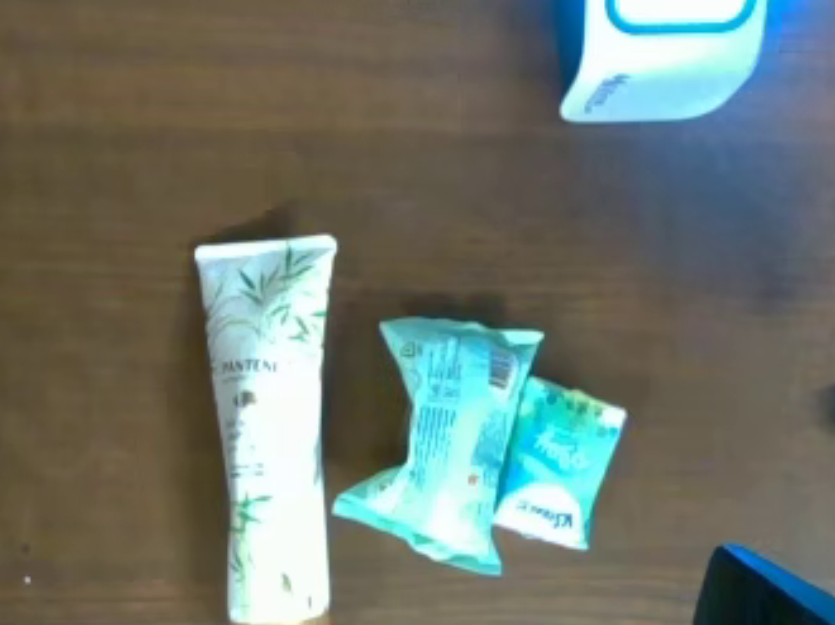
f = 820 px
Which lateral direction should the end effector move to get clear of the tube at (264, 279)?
right
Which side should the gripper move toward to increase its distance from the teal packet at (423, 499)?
left
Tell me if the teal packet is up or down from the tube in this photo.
down
